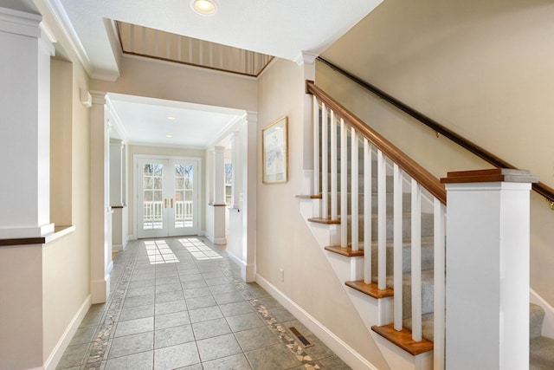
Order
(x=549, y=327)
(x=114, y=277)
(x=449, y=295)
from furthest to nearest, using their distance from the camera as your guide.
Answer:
(x=114, y=277), (x=549, y=327), (x=449, y=295)

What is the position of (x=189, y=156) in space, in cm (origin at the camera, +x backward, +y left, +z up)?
(-711, 233, 76)

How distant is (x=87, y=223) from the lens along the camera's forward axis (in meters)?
2.68

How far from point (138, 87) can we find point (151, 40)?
4.50 feet

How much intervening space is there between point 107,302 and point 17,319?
1344 millimetres

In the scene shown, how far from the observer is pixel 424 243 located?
1.99m

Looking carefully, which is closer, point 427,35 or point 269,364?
point 269,364

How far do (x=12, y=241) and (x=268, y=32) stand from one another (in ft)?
6.98

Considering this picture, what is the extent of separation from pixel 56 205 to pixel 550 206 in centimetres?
357

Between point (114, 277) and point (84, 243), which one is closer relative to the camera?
point (84, 243)

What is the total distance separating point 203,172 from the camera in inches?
285

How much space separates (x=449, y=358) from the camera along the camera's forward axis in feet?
3.56

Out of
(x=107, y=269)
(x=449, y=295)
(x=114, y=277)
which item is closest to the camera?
(x=449, y=295)

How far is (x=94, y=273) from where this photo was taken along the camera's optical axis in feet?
9.06

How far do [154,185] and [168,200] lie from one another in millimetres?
505

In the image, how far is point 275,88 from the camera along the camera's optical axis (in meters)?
2.89

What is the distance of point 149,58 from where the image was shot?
112 inches

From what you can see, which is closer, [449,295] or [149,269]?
[449,295]

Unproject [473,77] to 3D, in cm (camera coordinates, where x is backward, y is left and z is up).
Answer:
(-206, -151, 83)

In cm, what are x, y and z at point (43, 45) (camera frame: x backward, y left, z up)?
(-167, 145, 87)

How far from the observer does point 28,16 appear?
155 cm

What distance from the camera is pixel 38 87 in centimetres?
159

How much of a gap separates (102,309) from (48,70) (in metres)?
2.18
